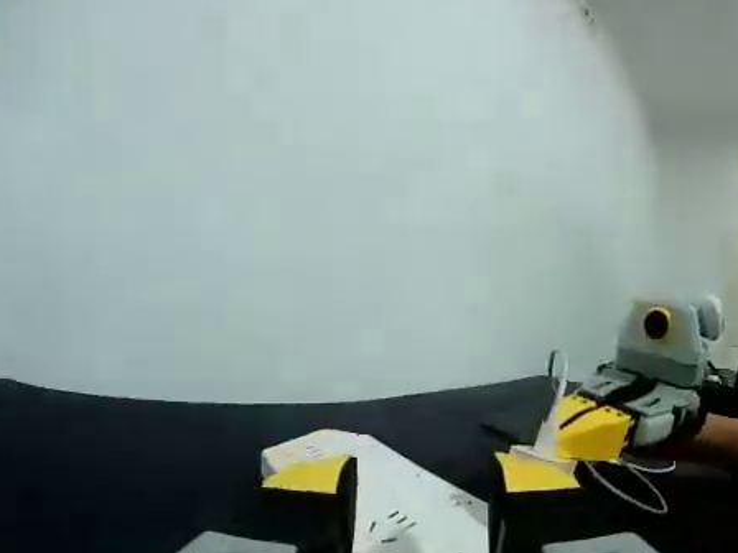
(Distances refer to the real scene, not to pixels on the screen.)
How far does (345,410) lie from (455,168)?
16.55 inches

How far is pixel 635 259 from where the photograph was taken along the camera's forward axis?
125.1 cm

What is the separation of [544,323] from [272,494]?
32.25 inches

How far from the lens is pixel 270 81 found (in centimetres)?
37.0

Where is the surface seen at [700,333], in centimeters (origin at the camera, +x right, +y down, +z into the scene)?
(24.7, 3.8, 16.8)

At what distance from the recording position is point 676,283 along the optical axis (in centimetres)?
167.2

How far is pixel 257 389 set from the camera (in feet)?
1.285

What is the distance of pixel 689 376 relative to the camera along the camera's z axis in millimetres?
160

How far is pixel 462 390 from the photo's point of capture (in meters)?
0.575

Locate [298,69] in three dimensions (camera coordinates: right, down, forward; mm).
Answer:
(-99, -268, 388)

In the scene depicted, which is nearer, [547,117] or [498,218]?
[498,218]

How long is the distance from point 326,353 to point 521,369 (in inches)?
19.55

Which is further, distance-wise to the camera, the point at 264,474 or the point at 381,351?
the point at 381,351

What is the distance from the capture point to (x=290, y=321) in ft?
1.360

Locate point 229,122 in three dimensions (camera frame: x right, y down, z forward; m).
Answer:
(-0.166, -0.178, 0.351)

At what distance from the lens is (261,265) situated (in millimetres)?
391

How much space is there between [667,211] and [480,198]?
2231 millimetres

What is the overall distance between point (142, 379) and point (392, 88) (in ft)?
1.679

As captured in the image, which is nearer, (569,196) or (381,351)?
(381,351)

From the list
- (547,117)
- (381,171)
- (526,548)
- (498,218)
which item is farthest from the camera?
(547,117)

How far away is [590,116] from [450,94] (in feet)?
2.501

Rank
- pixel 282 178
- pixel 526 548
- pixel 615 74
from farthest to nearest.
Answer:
pixel 615 74, pixel 282 178, pixel 526 548

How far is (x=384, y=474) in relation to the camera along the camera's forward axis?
0.676ft
